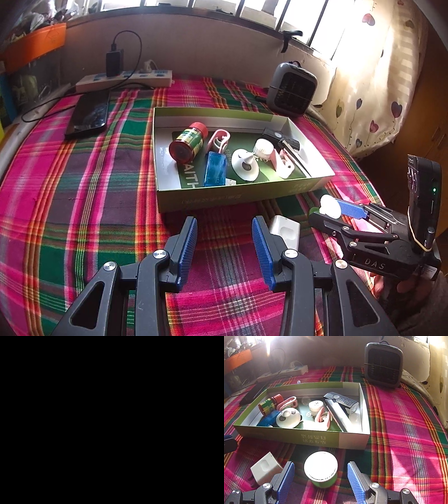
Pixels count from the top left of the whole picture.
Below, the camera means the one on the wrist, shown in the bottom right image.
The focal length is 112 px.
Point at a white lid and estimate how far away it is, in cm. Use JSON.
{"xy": [321, 471], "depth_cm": 10.4}
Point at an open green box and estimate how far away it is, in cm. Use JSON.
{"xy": [333, 439], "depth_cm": 14.0}
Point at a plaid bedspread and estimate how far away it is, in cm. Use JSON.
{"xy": [411, 441], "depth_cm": 14.1}
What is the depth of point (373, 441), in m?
0.153
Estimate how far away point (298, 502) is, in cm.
11.3
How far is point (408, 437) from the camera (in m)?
0.146
